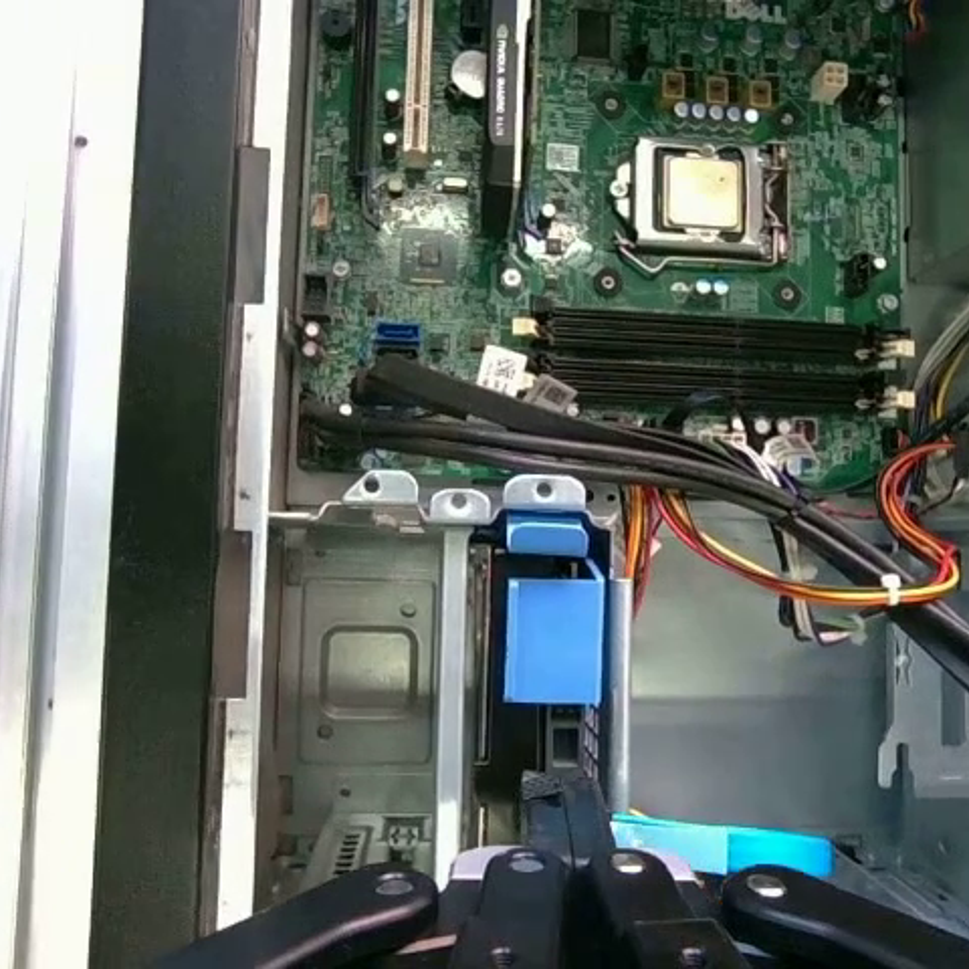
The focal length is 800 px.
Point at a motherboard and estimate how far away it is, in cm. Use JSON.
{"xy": [618, 210], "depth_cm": 32.1}
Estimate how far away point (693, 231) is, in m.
0.321
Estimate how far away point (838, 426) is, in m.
0.327
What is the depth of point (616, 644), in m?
0.178
